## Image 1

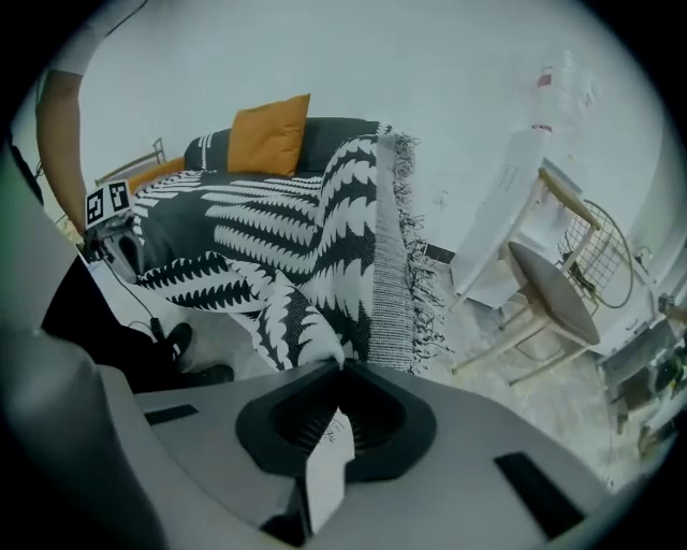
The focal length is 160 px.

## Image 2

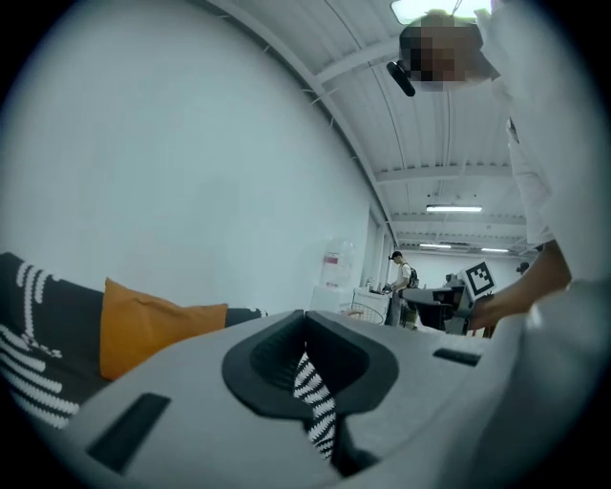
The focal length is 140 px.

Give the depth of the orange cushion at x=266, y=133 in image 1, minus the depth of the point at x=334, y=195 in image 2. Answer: -77.1 centimetres
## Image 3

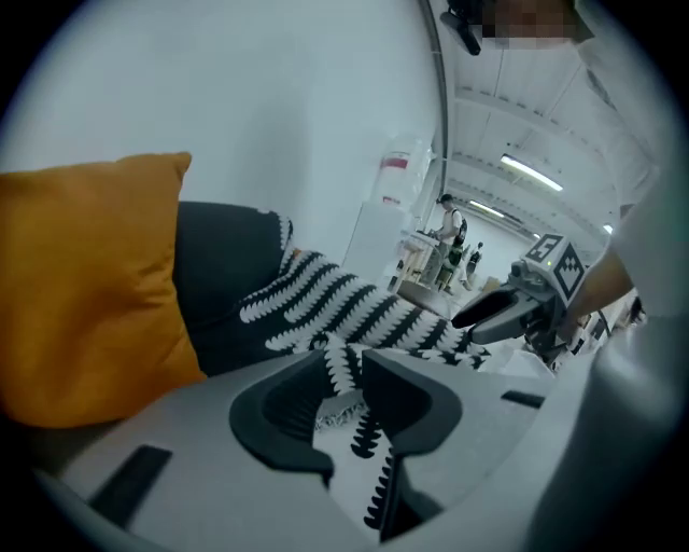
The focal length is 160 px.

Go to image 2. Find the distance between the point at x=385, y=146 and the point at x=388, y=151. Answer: 9.9 centimetres
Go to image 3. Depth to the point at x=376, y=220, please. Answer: 94.1 centimetres
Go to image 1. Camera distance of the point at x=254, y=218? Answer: 40.5 centimetres
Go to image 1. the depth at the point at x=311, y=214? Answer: 38.8 centimetres
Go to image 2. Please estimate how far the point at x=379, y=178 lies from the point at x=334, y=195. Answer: 134.3 centimetres
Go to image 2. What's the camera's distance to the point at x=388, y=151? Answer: 168.0 centimetres
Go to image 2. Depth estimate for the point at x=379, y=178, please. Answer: 216.4 centimetres
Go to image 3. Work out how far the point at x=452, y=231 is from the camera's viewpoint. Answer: 213.9 centimetres
